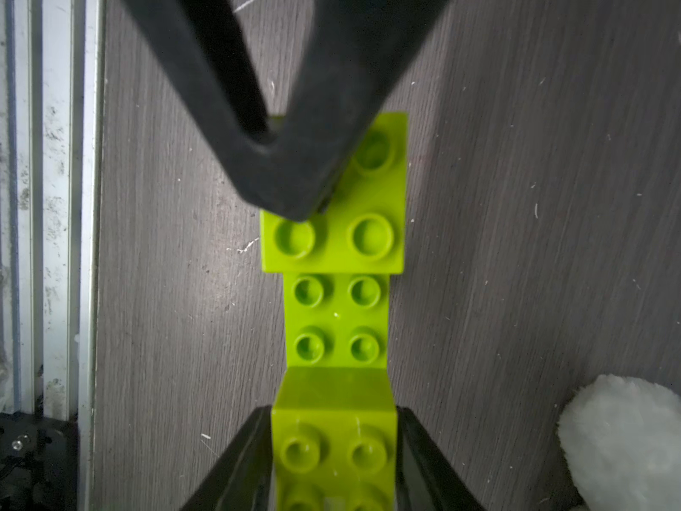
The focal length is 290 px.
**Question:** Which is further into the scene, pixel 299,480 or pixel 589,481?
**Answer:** Pixel 589,481.

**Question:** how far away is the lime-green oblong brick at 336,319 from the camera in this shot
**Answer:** 0.086 m.

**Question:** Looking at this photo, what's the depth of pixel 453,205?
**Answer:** 0.201 m.

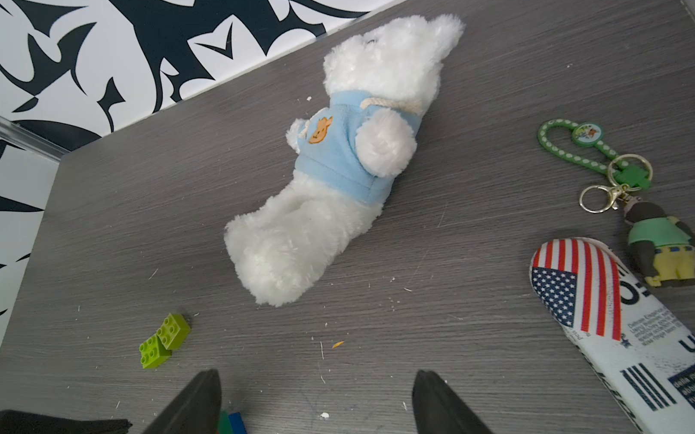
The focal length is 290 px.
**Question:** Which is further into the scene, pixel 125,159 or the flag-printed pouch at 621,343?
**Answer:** Pixel 125,159.

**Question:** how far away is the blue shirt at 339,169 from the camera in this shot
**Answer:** 0.271 m.

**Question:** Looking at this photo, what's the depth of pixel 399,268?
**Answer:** 0.314 m.

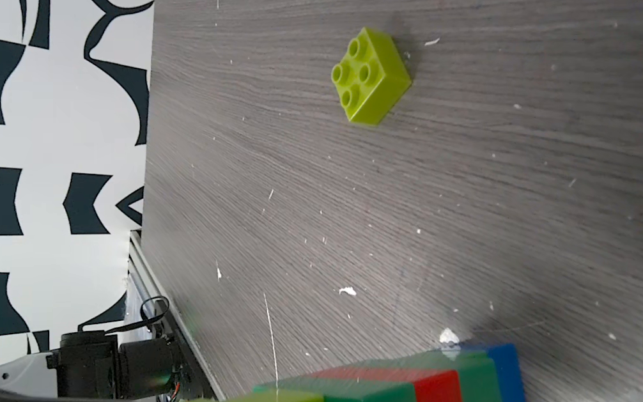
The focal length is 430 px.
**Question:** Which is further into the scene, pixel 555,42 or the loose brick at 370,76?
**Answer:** The loose brick at 370,76.

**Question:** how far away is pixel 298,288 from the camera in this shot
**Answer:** 0.311 m.

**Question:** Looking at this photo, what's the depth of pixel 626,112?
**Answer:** 0.146 m.

